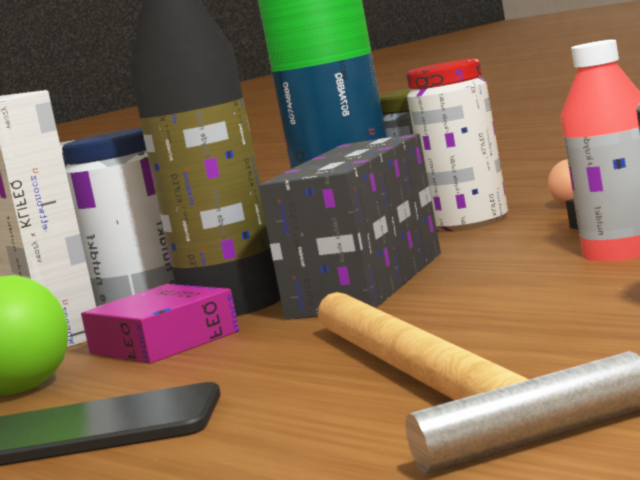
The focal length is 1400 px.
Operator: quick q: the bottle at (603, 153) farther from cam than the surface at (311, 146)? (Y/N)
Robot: N
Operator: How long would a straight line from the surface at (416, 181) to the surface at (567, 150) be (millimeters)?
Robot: Approx. 133 millimeters
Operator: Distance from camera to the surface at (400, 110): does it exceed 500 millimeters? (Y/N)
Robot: Y
